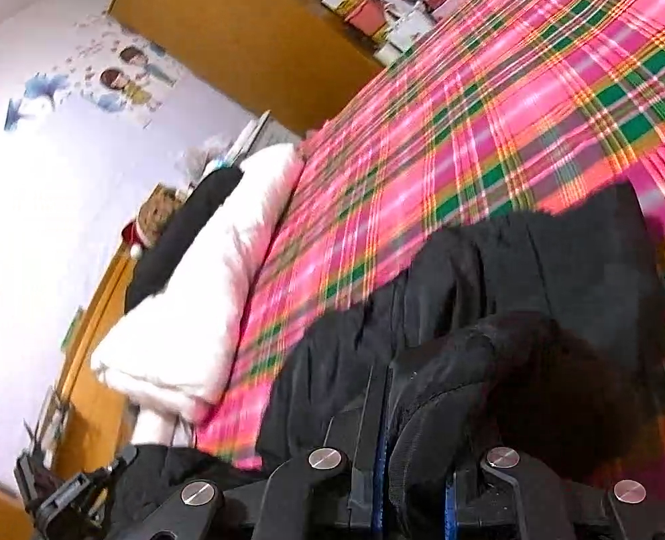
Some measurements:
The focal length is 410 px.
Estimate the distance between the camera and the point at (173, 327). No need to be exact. ~102cm.
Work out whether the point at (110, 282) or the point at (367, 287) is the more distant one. The point at (110, 282).
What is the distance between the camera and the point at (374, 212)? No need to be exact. ~76cm.
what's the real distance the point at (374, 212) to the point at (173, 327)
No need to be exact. ~62cm.
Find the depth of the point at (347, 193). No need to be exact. ~94cm.
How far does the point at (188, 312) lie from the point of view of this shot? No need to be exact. ~104cm.
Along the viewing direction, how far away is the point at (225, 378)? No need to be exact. ~97cm.
